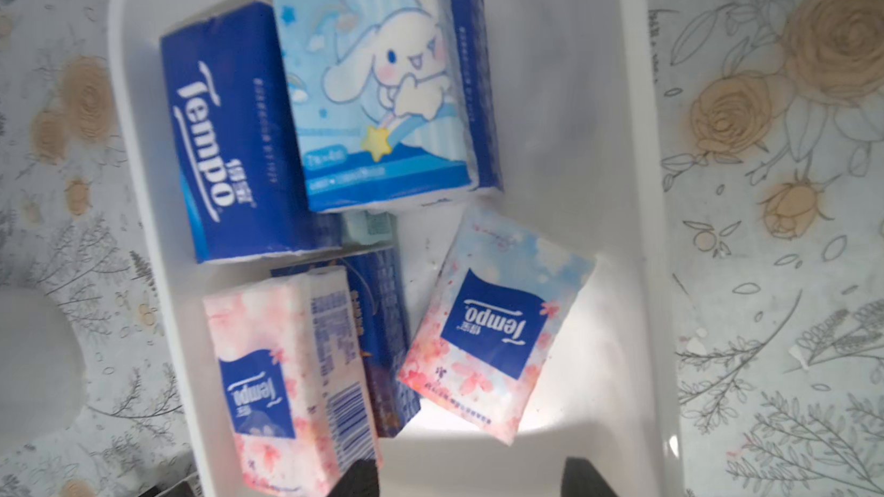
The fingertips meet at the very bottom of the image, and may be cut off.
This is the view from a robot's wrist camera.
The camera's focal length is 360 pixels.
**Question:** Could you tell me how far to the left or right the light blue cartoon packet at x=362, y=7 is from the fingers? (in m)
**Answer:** left 0.030

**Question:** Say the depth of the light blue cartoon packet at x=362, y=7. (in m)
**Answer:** 0.097

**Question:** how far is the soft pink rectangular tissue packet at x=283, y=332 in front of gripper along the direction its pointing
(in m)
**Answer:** 0.033

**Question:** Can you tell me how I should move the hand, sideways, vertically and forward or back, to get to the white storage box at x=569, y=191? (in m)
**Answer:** right 0.040 / up 0.049 / forward 0.085

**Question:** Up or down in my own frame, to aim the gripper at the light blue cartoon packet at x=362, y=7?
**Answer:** up

